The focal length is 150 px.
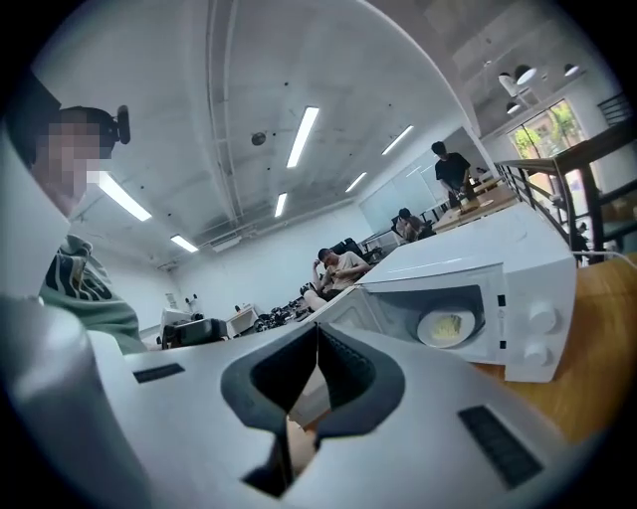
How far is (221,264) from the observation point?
14.676 feet

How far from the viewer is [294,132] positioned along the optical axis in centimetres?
264.2

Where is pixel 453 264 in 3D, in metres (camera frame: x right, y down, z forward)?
(0.233, 0.023, 0.212)

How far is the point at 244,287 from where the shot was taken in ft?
14.897

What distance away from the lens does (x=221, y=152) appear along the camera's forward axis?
1.973 metres

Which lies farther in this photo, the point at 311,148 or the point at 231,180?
the point at 311,148

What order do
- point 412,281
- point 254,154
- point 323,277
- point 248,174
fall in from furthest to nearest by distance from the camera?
point 248,174, point 254,154, point 323,277, point 412,281

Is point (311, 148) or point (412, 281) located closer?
point (412, 281)

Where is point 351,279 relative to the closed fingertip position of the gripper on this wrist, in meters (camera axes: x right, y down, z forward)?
(0.390, 0.284, 1.672)

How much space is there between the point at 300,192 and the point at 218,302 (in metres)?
4.807

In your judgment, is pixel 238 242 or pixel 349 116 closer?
pixel 349 116

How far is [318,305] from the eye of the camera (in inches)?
57.24

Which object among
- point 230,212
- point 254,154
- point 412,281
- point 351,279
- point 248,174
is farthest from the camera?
point 230,212

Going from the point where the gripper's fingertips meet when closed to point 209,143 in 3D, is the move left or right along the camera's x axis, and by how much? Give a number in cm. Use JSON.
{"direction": "left", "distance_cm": 164.2}

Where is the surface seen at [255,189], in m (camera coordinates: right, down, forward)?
(-1.801, -1.745, 3.825)

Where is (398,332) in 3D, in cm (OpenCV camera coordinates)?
(23.7, 24.4, 39.4)

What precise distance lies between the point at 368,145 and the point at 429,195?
2.627 m

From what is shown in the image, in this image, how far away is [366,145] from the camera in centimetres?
438.2

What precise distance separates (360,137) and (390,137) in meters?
1.150

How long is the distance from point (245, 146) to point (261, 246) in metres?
3.288

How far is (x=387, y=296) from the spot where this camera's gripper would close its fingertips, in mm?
403

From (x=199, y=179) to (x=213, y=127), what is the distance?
122.3cm

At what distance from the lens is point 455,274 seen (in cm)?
19.8

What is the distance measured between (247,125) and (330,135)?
213.9 cm

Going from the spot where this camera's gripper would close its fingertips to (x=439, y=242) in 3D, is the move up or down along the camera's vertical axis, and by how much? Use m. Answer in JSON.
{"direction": "up", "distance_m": 0.081}

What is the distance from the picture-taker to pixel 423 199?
13.764 ft

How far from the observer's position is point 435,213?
392.1cm
